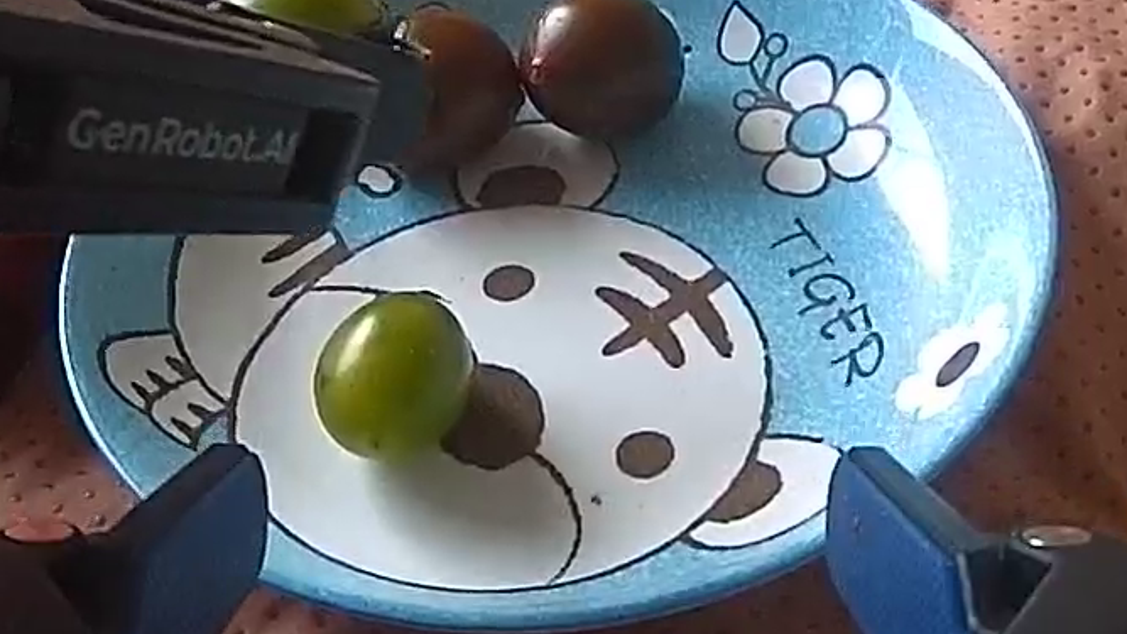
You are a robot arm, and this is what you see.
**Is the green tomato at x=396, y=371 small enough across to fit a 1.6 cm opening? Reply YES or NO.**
NO

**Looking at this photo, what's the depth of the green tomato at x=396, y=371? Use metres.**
about 0.231 m

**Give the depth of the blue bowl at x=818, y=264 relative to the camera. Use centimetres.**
about 26.7 cm

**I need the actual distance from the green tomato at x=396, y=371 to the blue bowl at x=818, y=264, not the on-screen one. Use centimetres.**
about 9.4 cm

